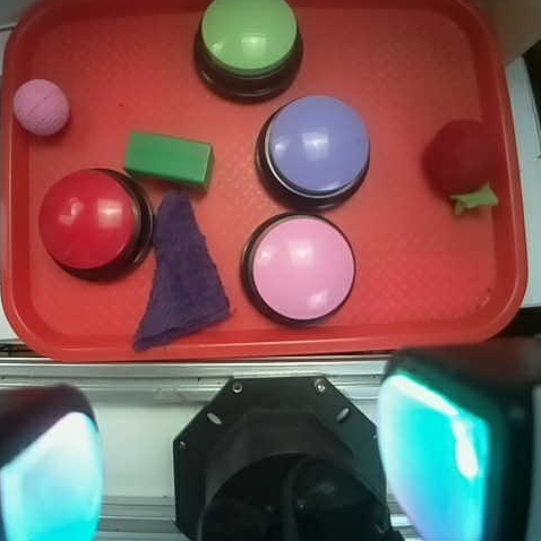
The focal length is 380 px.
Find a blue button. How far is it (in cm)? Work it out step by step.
Pixel: (315, 148)
Edges: (309, 201), (323, 96)
Apparent size = √((323 - 309)² + (201 - 96)²) = 106 px
Actual size ≈ 7.5 cm
Depth = focal length · actual size / apparent size = 380 · 7.5 / 106 = 26.9 cm
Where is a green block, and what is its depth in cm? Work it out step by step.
Pixel: (169, 160)
Edges: (125, 151), (211, 168)
Apparent size = √((211 - 125)² + (168 - 151)²) = 88 px
Actual size ≈ 6.2 cm
Depth = focal length · actual size / apparent size = 380 · 6.2 / 88 = 26.8 cm
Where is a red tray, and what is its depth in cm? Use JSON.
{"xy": [397, 326], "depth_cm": 28.6}
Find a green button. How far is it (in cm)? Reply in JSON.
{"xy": [248, 41], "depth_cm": 26.3}
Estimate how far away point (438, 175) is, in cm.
28.2
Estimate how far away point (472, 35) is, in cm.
29.8
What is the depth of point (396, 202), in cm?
29.1
